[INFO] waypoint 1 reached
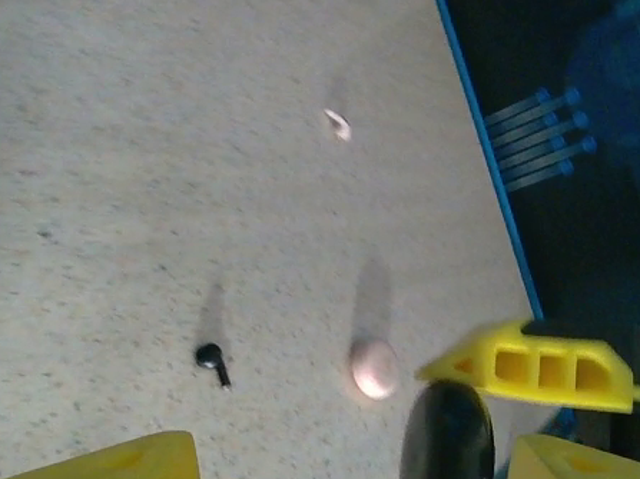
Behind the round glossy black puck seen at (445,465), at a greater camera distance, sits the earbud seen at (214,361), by 0.20 meters.
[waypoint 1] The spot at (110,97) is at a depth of 0.36 meters.
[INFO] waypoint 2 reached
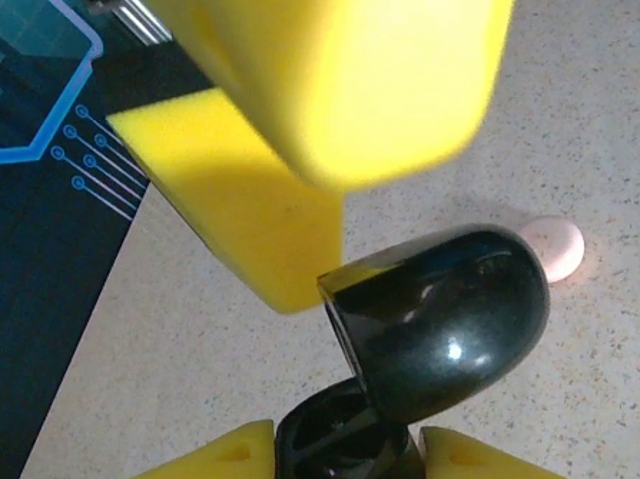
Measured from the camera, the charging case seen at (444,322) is 0.06 meters away.
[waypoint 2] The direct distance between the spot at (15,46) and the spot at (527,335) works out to 0.78 meters.
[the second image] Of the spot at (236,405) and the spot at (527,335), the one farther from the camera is the spot at (236,405).
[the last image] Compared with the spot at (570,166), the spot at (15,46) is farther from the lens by 0.29 meters.
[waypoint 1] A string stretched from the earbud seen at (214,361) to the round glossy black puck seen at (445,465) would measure 0.22 meters.
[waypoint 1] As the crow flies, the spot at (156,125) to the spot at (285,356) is 0.18 meters.
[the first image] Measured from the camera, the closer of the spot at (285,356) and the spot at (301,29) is the spot at (285,356).
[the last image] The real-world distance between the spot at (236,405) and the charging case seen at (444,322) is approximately 0.43 meters.
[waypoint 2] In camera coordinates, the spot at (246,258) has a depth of 0.12 meters.
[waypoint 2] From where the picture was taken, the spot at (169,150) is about 0.11 meters away.
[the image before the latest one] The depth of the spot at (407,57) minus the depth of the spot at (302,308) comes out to 0.28 meters.
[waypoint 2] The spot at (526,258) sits 0.07 meters from the camera.
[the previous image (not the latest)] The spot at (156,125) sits 0.38 meters from the camera.
